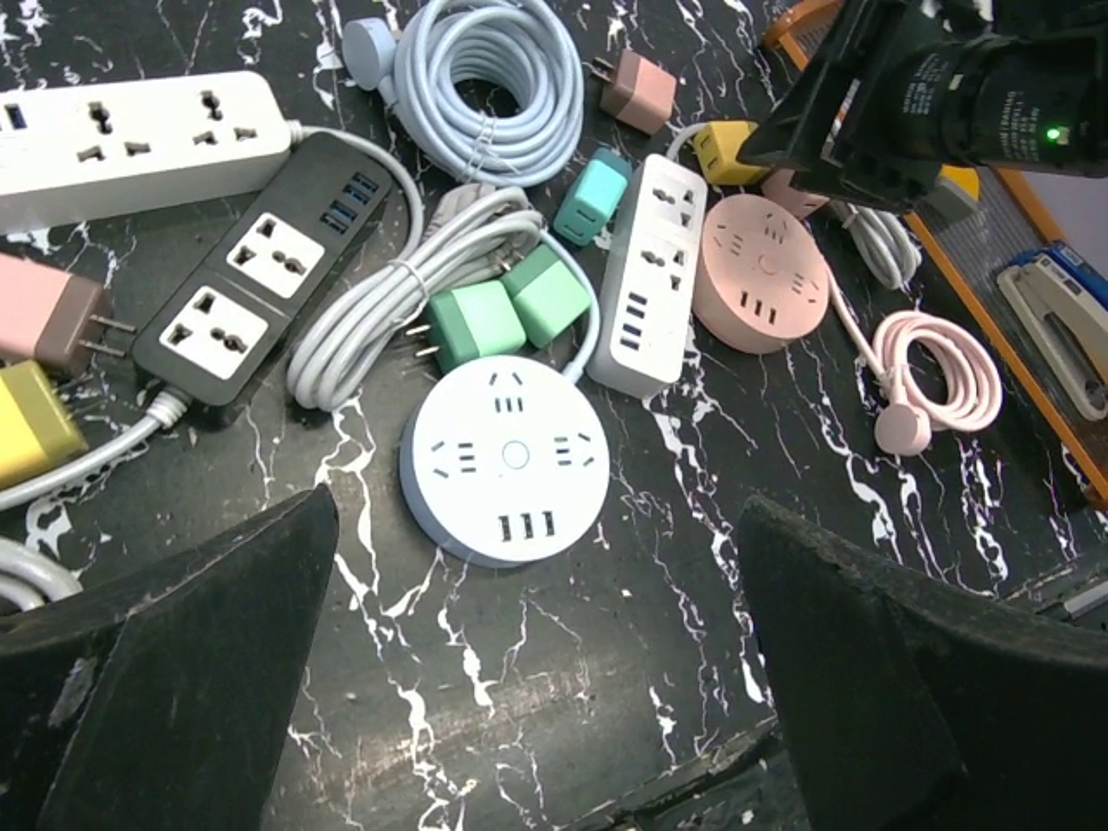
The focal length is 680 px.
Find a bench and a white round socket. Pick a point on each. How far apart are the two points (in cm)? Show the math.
Bench: at (693, 573), depth ≈ 40.4 cm
White round socket: at (506, 457), depth ≈ 34.5 cm
Difference across the image ≈ 13.0 cm
Depth difference = 40.4 − 34.5 = 5.9 cm
Distance = √(difference across the image² + depth difference²) = √(13.0² + 5.9²) = 14.3 cm
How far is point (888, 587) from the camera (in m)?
0.089
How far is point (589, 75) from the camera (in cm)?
48.2
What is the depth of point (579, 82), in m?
0.406
